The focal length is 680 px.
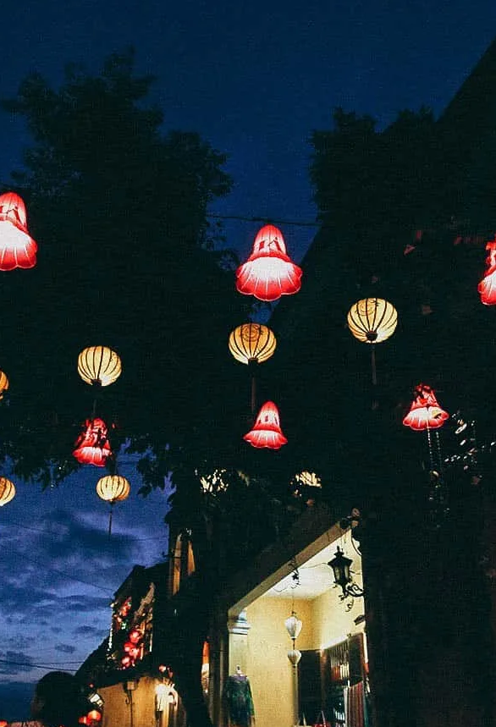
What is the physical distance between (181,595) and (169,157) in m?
11.0

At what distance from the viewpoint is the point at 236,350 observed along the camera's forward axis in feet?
30.2

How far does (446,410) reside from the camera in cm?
929

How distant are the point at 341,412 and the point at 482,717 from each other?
16.3 ft

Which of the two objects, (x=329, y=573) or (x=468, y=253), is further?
(x=329, y=573)

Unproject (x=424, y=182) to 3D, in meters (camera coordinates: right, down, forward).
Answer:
(2.33, -2.33, 9.72)

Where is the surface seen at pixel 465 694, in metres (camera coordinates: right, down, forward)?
(2.78, 4.24, 8.24)

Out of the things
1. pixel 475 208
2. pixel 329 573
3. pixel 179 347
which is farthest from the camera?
pixel 329 573

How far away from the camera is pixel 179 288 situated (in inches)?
429

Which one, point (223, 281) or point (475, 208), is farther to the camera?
point (223, 281)

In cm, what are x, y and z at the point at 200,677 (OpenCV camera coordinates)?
(-85, 557, 1124)

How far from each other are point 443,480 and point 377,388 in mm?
2103

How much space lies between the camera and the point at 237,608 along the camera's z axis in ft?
57.9

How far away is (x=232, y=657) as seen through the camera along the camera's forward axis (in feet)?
55.9

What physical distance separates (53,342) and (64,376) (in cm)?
57

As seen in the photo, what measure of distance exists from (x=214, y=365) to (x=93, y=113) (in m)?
4.50

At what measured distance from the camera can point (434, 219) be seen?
942cm

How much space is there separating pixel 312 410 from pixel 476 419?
3122 mm

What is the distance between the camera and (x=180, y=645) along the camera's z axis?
11.5 metres

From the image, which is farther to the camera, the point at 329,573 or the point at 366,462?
the point at 329,573

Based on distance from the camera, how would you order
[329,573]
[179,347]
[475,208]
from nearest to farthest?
1. [475,208]
2. [179,347]
3. [329,573]

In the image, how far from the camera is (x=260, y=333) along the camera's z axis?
361 inches

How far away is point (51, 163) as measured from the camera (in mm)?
11674
